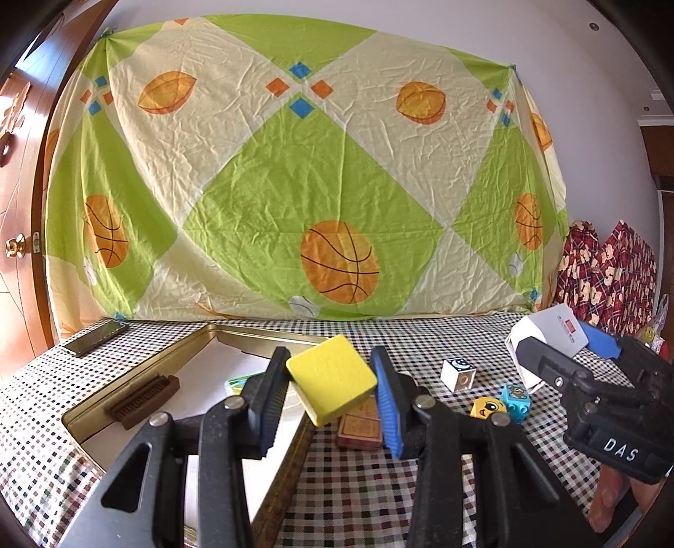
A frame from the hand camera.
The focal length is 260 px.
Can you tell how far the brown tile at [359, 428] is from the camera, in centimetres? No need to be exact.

21 centimetres.

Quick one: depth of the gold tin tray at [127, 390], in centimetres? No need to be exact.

20 centimetres.

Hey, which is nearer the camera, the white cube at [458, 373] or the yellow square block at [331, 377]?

The yellow square block.

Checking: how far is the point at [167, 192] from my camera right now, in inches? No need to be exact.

16 inches.

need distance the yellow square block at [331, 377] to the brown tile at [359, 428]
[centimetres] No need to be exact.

15 centimetres.

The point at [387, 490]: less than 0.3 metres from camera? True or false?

True.

